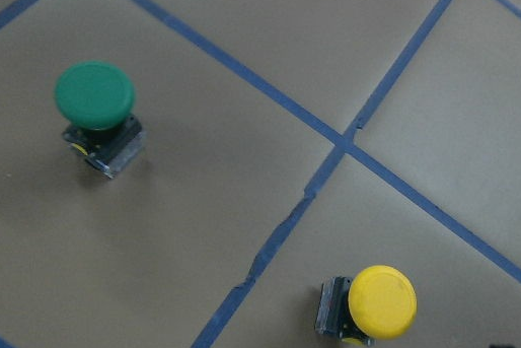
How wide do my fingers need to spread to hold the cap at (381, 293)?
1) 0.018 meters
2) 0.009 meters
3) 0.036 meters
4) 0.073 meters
3
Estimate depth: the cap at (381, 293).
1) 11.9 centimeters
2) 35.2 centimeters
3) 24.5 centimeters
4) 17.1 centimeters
3
